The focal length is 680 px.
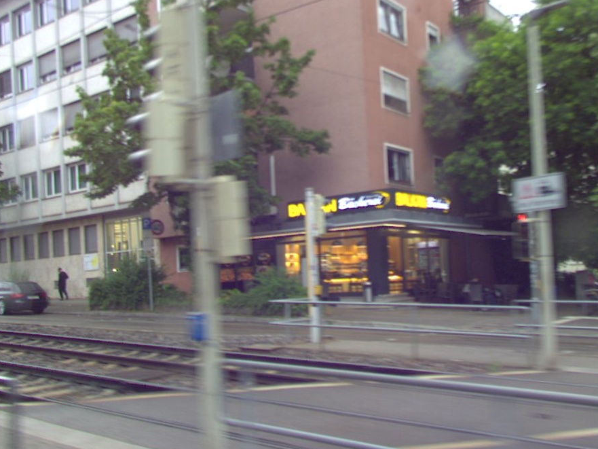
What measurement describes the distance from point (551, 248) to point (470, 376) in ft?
67.3

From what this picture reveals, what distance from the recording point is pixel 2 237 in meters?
40.8

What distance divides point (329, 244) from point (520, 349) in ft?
56.6

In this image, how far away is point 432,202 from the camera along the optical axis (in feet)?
82.2

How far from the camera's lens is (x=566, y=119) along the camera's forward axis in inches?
926

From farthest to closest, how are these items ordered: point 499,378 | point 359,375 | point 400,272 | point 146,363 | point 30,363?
point 400,272
point 30,363
point 146,363
point 359,375
point 499,378

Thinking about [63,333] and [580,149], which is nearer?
[63,333]

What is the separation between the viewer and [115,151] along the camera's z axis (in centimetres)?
2194

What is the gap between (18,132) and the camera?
3907 centimetres

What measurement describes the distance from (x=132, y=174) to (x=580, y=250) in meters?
18.0

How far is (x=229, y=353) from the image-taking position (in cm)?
1278

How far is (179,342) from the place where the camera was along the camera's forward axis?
1525cm

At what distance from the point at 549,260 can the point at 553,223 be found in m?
1.56

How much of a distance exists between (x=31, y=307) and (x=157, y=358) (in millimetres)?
16429

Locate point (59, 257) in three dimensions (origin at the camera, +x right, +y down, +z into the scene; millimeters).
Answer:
(-13280, 1777, 37329)

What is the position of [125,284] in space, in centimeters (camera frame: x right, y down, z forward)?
(-667, 223, 2588)

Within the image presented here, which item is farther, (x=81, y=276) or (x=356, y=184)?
(x=81, y=276)

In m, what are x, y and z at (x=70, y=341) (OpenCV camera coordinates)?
(-5.48, 2.74, 16.08)

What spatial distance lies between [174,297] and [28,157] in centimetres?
1817

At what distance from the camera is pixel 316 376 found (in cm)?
1096

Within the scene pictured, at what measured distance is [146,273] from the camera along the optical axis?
26.6 metres

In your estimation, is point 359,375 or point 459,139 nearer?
point 359,375

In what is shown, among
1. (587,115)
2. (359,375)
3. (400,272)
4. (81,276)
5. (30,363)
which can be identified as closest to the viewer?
(359,375)
